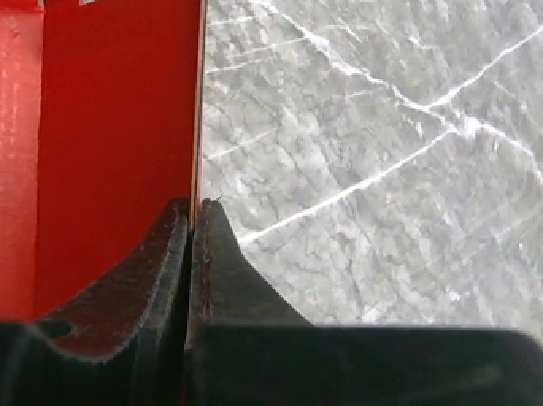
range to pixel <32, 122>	19.9 centimetres
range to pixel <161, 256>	10.5 centimetres
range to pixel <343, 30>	31.0 centimetres
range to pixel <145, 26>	16.0 centimetres
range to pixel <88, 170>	18.2 centimetres
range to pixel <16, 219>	19.9 centimetres
